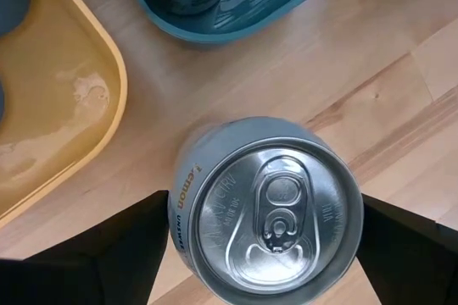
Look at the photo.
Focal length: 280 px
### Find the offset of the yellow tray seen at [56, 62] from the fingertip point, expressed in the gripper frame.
left: 4.6 in, then up: 2.0 in, then forward: 3.2 in

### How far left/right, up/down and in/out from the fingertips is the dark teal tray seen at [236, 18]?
left: 0.2 in, then up: 3.1 in, then forward: 4.1 in

